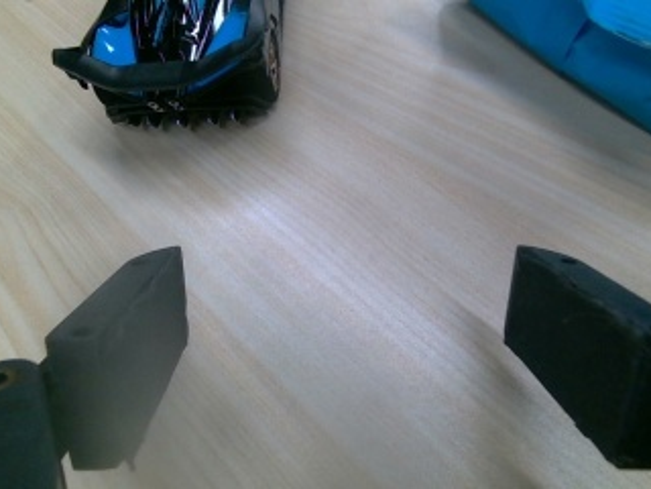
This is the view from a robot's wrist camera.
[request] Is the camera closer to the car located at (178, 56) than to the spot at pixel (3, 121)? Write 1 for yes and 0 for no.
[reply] 1
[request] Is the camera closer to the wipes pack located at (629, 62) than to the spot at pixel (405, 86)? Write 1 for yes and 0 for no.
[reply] 1
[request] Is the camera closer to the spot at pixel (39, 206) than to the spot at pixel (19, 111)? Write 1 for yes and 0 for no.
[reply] 1
